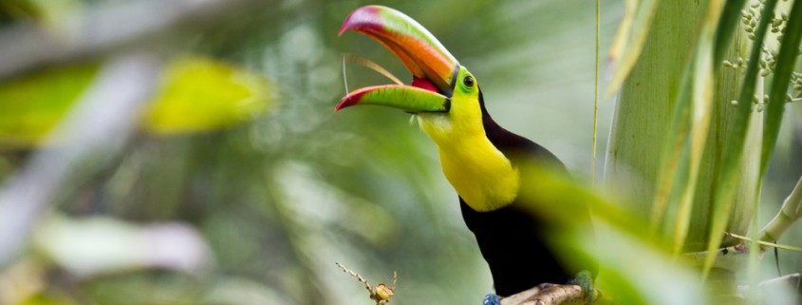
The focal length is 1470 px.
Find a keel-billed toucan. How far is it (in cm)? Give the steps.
Position in the image: (469, 151)
Edges: (375, 6), (554, 282)
Apparent size = sqrt((554 - 375)^2 + (282 - 6)^2) = 329 px
Actual size ≈ 37.0 cm
Distance from the camera = focal length * actual size / apparent size = 1470 * 37.0 / 329 = 165.3 cm
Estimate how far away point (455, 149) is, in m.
1.625
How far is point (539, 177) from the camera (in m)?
1.672
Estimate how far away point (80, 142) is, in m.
1.041
